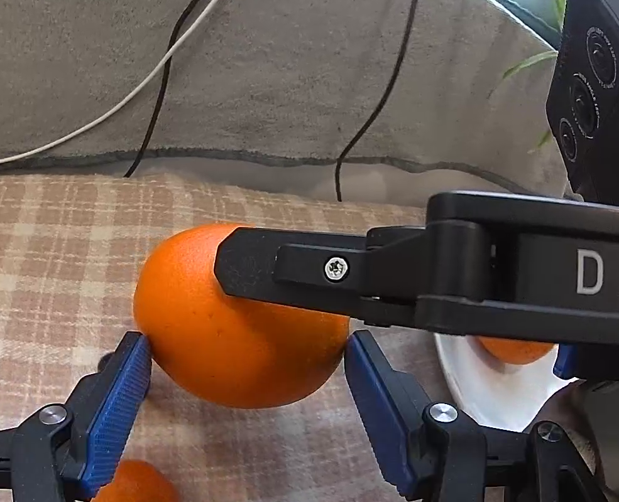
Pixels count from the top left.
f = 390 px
### What's the range from the camera to the surface at 322,60? Measure in centimeters.
23.1 centimeters

### The surface at 287,209 and the surface at 465,366: which is further from the camera?
the surface at 287,209

### Would you say the surface at 166,258 lies more than 9 centimeters from where the camera is?
yes

### From this vantage point, how far off is the surface at 174,49? Measure in centimeters.
19.0 centimeters

### does the surface at 546,88 exceed 51 centimeters in distance from the camera
no

### Estimate the camera's range to the surface at 77,63. Measure in centimeters.
18.0 centimeters

### What is the distance between the surface at 465,366 and the surface at 322,60, measured point to point? Measure in centimeters.
22.3 centimeters

